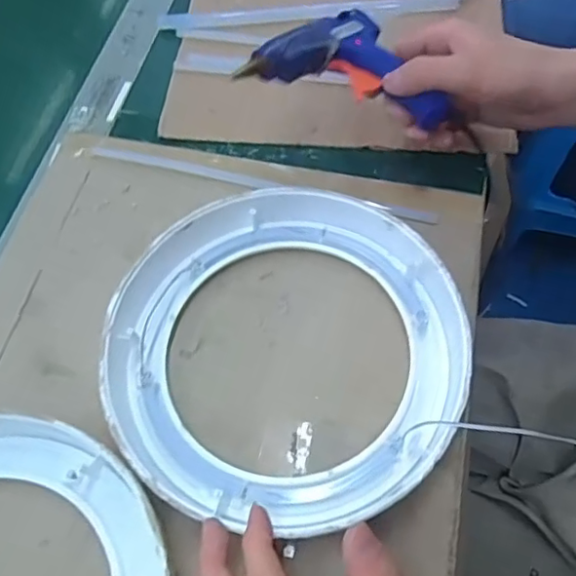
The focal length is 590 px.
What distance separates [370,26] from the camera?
411mm

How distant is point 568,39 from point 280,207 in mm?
795

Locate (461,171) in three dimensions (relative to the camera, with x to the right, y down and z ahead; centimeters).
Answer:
(13.2, -8.9, 44.1)

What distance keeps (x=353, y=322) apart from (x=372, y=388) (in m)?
0.047

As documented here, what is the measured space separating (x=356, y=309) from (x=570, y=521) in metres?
0.221

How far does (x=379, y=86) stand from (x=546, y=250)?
0.946 meters

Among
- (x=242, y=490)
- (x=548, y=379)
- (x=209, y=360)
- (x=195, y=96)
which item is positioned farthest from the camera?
(x=195, y=96)

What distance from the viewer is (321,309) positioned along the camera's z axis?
39.9 centimetres

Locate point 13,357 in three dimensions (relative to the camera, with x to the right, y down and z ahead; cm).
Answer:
(-17.8, 4.5, 39.4)

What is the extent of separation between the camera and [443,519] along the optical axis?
33.5 centimetres

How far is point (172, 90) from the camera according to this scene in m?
0.489

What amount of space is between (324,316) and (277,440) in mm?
88

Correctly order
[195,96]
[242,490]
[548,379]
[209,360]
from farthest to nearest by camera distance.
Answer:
1. [195,96]
2. [548,379]
3. [209,360]
4. [242,490]

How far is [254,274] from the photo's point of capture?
40.5 cm

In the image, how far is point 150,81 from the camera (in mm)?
510

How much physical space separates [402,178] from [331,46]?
0.112 m

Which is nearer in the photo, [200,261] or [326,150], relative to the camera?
[200,261]

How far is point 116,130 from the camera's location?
482 millimetres

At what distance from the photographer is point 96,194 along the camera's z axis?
449 millimetres

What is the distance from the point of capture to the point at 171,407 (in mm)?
359

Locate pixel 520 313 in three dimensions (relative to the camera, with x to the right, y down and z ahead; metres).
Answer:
(0.508, 0.055, 1.259)

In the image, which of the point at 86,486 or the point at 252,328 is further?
the point at 252,328

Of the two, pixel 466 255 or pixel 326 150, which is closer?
pixel 466 255
